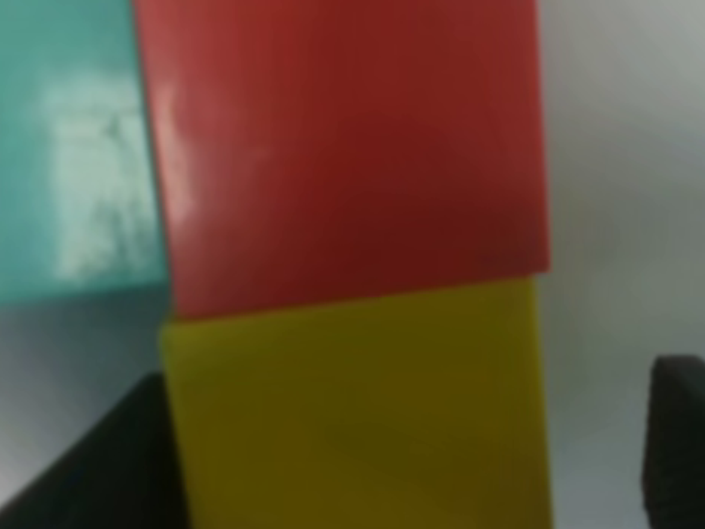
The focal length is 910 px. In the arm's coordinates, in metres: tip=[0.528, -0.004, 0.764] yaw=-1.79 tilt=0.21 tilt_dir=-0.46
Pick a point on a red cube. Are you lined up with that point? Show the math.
Red cube: at (343, 91)
Where the gripper would land: (412, 416)
Error right in the image: about -0.009 m
Error up in the image: about 0.043 m
Image right, in the arm's axes = (cos(yaw), sin(yaw)) = (cos(-1.79), sin(-1.79)) = (-0.217, -0.976)
Image up, in the arm's axes = (-sin(yaw), cos(yaw)) = (0.976, -0.217)
Move = error right * image right + error up * image up = -0.009 * (-0.217, -0.976) + 0.043 * (0.976, -0.217) = (0.044, -0.001) m
New position = tip + move = (0.528, -0.004) + (0.044, -0.001) = (0.572, -0.005) m
Length of the move = sqrt(0.044^2 + (-0.001)^2) = 0.044 m
Lined up (within 0.02 m)? 0.044 >= 0.02, so no
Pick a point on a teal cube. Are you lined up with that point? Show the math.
Teal cube: at (18, 91)
Where the gripper would land: (412, 416)
Error right in the image: about -0.044 m
Error up in the image: about 0.044 m
Image right, in the arm's axes = (cos(yaw), sin(yaw)) = (cos(-1.79), sin(-1.79)) = (-0.217, -0.976)
Image up, in the arm's axes = (-sin(yaw), cos(yaw)) = (0.976, -0.217)
Move = error right * image right + error up * image up = -0.044 * (-0.217, -0.976) + 0.044 * (0.976, -0.217) = (0.052, 0.033) m
New position = tip + move = (0.528, -0.004) + (0.052, 0.033) = (0.580, 0.029) m
Length of the move = sqrt(0.052^2 + 0.033^2) = 0.062 m
Lined up (within 0.02 m)? 0.062 >= 0.02, so no
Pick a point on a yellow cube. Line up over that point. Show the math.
Yellow cube: at (358, 411)
Where the gripper would land: (412, 416)
Error right in the image: about -0.007 m
Error up in the image: about 0.009 m
Image right, in the arm's axes = (cos(yaw), sin(yaw)) = (cos(-1.79), sin(-1.79)) = (-0.217, -0.976)
Image up, in the arm's axes = (-sin(yaw), cos(yaw)) = (0.976, -0.217)
Move = error right * image right + error up * image up = -0.007 * (-0.217, -0.976) + 0.009 * (0.976, -0.217) = (0.010, 0.005) m
New position = tip + move = (0.528, -0.004) + (0.010, 0.005) = (0.538, 0.001) m
Length of the move = sqrt(0.010^2 + 0.005^2) = 0.011 m
Lined up before the move (within 0.02 m)? 0.011 < 0.02, so yes
